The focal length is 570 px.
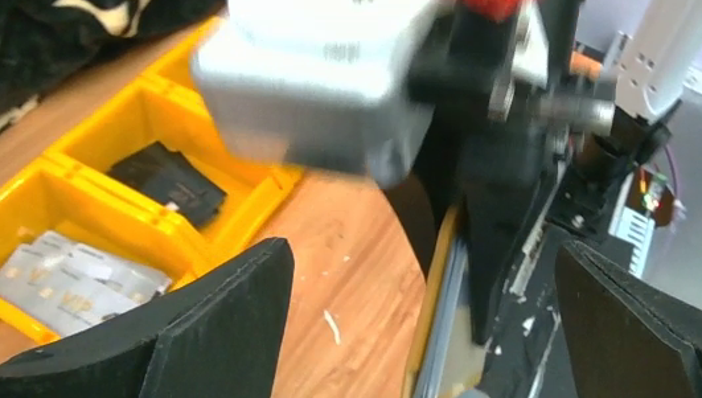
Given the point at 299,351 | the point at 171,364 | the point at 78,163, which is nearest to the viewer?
the point at 171,364

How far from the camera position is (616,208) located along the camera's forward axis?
637 millimetres

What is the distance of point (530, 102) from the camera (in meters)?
0.141

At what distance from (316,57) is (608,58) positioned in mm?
826

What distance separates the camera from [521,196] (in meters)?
0.150

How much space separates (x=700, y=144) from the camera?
0.715 m

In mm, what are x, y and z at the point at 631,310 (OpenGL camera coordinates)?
(46, -19, -90)

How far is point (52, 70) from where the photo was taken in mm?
611

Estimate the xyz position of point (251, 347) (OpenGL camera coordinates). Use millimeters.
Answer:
(-21, -32, -128)

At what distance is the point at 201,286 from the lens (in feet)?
0.361

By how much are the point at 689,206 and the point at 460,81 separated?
0.678 meters

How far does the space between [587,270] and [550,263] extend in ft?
1.652

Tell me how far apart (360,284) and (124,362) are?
0.487 metres

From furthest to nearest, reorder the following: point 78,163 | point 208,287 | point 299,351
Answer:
1. point 78,163
2. point 299,351
3. point 208,287

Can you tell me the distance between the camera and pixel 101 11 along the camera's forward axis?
596 millimetres

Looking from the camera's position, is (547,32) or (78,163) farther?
(78,163)

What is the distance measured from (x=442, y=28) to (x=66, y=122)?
2.060 ft

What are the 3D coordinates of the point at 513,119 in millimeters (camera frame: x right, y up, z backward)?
(41, 20, -141)

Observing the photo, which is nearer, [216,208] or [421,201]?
[421,201]

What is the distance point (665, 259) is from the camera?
1.970 ft

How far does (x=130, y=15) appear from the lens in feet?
2.045

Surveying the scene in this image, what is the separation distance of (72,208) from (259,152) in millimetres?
485

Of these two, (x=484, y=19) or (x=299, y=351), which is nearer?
(x=484, y=19)
